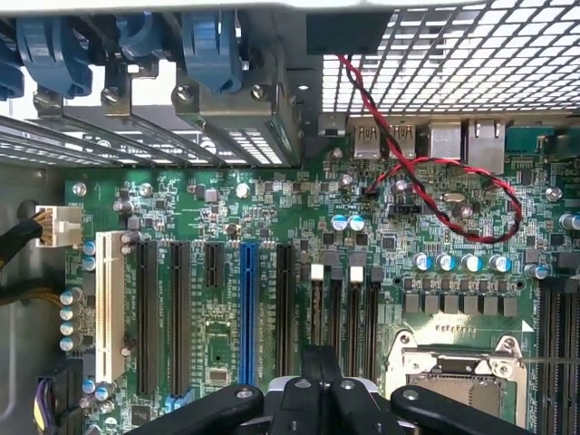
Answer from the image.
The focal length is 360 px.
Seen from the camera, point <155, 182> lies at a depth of 212mm.
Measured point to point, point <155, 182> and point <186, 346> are 99mm apart.
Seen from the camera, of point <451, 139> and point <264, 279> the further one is point <264, 279>.
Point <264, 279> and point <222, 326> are 38mm apart.
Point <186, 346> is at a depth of 210mm.
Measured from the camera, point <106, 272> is 200mm away.
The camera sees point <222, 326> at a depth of 211mm.
